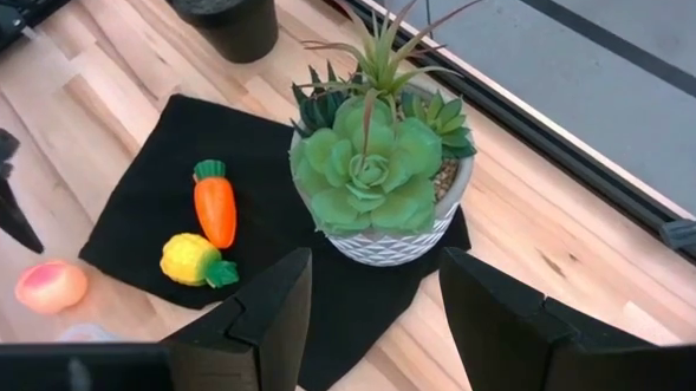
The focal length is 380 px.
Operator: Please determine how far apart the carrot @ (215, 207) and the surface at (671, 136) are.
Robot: About 154 centimetres.
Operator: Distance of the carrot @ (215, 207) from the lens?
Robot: About 38 centimetres.
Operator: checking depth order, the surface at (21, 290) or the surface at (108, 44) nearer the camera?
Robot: The surface at (21, 290).
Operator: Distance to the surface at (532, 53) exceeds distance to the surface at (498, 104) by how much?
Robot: About 106 centimetres.
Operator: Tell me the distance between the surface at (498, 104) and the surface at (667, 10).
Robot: About 161 centimetres.
